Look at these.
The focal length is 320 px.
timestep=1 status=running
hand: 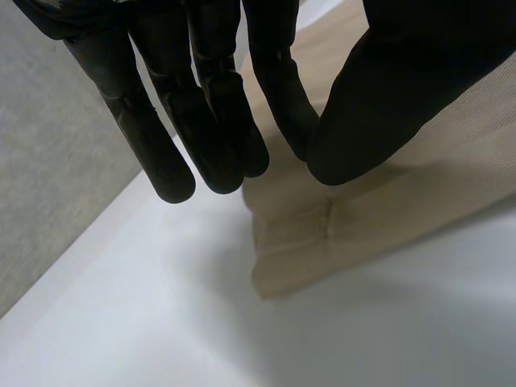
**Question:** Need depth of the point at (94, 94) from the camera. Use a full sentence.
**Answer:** The range from the camera to the point at (94, 94) is 0.476m.

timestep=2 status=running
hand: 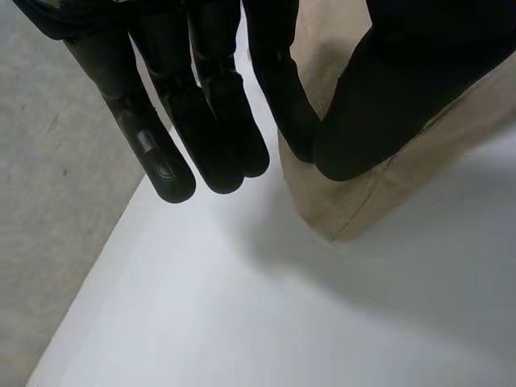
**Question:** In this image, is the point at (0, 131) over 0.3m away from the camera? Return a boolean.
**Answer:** true

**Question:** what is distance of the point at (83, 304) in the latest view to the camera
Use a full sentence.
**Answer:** The depth of the point at (83, 304) in the latest view is 0.432m.

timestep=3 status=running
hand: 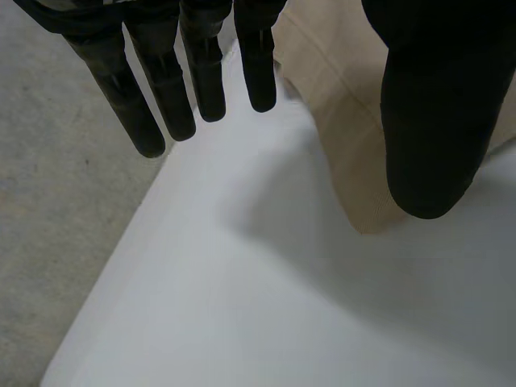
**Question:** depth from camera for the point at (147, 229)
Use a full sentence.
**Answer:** From the viewpoint of this photo, the point at (147, 229) is 0.442m away.

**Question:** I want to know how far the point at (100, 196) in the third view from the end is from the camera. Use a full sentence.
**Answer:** The point at (100, 196) in the third view from the end lies at roughly 0.482m from the camera.

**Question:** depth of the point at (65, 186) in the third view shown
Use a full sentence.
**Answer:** The point at (65, 186) in the third view shown lies at roughly 0.468m from the camera.

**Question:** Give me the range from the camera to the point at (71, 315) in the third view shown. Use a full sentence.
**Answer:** Relative to the camera, the point at (71, 315) in the third view shown sits at a depth of 0.495m.

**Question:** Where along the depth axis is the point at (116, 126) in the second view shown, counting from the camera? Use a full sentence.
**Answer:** The picture puts the point at (116, 126) in the second view shown at a depth of 0.483m.

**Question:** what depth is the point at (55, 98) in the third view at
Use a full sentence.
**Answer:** The depth of the point at (55, 98) in the third view is 0.448m.

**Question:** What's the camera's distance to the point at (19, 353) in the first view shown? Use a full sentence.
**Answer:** The point at (19, 353) in the first view shown sits 0.309m from the camera.

